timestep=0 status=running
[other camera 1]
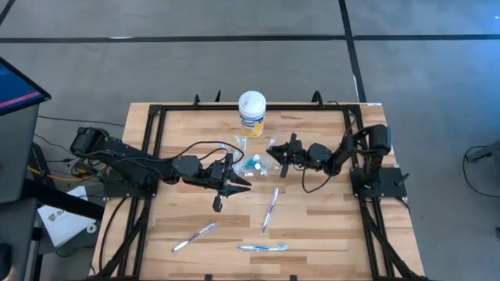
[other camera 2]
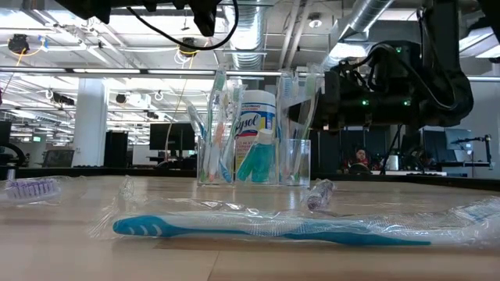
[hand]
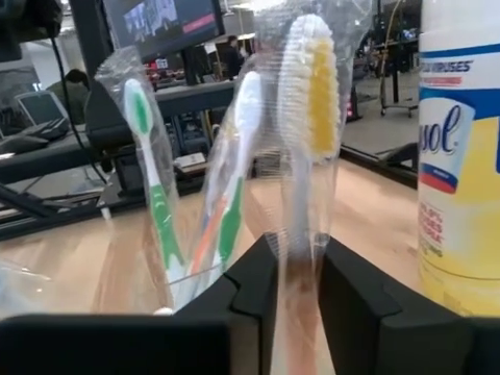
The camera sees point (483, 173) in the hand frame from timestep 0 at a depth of 166 mm.
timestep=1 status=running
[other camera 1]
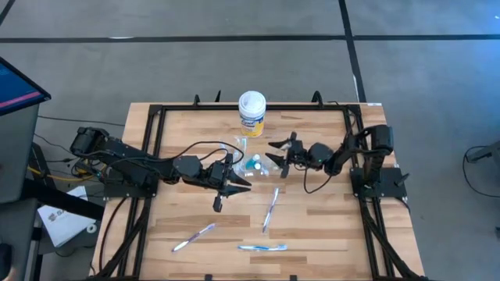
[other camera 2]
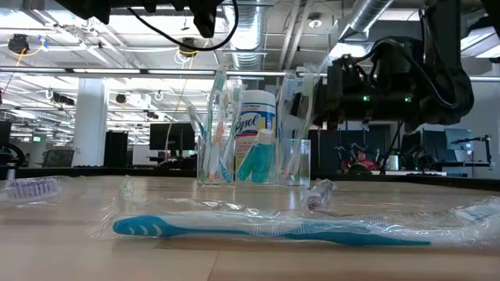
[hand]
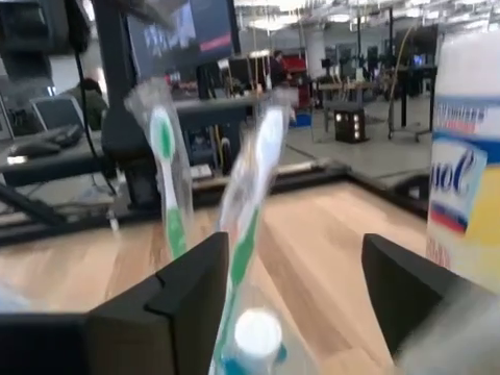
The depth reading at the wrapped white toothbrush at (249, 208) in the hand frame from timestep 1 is 193 mm.
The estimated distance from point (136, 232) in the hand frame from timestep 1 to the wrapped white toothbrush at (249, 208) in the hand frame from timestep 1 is 380 mm.
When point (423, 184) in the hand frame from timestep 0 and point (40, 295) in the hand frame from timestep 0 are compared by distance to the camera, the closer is point (423, 184) in the hand frame from timestep 0.
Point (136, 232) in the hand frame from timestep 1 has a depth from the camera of 525 mm.
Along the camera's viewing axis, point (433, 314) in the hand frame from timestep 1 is 67 mm out.
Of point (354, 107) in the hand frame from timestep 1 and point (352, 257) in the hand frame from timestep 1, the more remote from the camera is point (354, 107) in the hand frame from timestep 1.
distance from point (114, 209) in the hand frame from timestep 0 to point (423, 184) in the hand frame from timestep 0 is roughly 469 mm
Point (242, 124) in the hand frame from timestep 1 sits 1097 mm from the camera.
